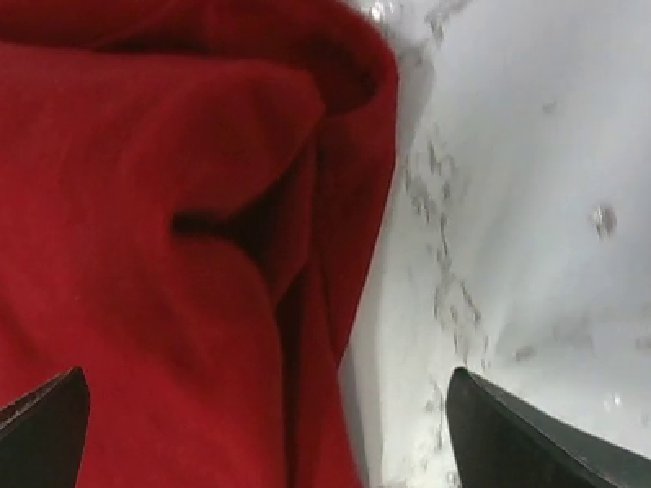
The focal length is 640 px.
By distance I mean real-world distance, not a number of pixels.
(1) What is the Euclidean distance between the spot at pixel x=196, y=183 and the spot at pixel x=624, y=322?
Solution: around 0.100 metres
(2) Looking at this photo, what's the depth of the spot at pixel x=583, y=359?
Solution: around 0.155 metres
(3) Checking: how far is the spot at pixel x=84, y=128 from my camera right now?
Solution: around 0.134 metres
(4) How much is the distance from the spot at pixel x=84, y=128 to the spot at pixel x=400, y=123?
Solution: around 0.071 metres
(5) How far off is the spot at pixel x=160, y=46 from whoever took this picture?
Solution: around 0.161 metres
(6) Tell me how far into the scene the spot at pixel x=624, y=322 sits, measured from the camera.
Solution: around 0.148 metres
